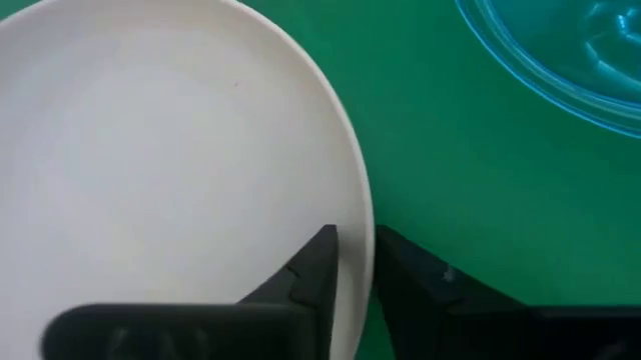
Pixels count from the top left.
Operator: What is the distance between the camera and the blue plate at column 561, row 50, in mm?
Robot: 117 mm
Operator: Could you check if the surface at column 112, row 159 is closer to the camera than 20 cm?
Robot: Yes
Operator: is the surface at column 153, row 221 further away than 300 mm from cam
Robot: No
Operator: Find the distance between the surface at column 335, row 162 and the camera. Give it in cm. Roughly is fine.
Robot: 11 cm
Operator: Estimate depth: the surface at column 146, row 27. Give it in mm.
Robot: 127 mm
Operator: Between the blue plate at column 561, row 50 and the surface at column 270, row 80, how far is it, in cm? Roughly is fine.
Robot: 11 cm
